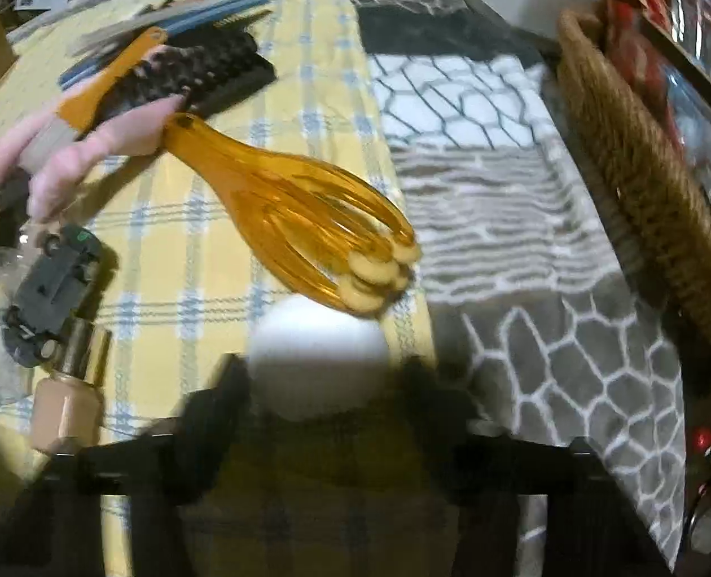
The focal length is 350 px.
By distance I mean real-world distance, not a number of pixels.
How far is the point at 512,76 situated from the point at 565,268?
15.3 centimetres

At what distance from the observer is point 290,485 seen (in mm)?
106

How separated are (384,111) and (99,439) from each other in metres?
0.216

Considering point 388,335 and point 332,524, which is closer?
point 332,524

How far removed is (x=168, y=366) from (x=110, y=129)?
0.115m

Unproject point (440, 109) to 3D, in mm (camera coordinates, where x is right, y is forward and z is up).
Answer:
(54, 185, 107)

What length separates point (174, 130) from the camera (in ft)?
0.478

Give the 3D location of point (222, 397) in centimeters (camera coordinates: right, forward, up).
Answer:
(-3.6, 8.7, -3.0)

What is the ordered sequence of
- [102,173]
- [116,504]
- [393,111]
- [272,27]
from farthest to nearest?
[272,27] > [393,111] > [102,173] > [116,504]

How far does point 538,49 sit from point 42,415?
0.408m

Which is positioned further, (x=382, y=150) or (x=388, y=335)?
(x=382, y=150)

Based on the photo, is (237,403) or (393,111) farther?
(393,111)

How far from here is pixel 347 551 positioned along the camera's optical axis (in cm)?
9.8

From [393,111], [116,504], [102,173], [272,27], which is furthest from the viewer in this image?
[272,27]

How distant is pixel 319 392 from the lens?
109 millimetres

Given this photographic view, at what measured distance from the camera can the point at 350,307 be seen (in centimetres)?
11.0

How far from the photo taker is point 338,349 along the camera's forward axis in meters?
0.112

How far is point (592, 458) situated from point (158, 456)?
102 millimetres

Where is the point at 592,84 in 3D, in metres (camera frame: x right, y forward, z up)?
(0.130, 0.129, 0.104)

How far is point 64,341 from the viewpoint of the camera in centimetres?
10.0

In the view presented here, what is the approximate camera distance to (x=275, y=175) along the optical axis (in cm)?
12.5

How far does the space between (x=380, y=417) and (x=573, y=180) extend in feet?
0.532

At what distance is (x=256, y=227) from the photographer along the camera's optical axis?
0.122m
